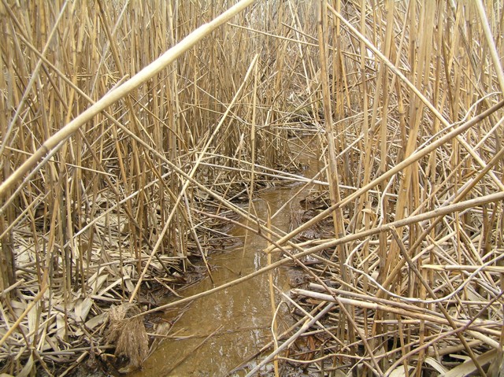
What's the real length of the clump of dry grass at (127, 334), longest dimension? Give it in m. around 0.20m
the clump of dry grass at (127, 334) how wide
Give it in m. Best guess: 0.12m.
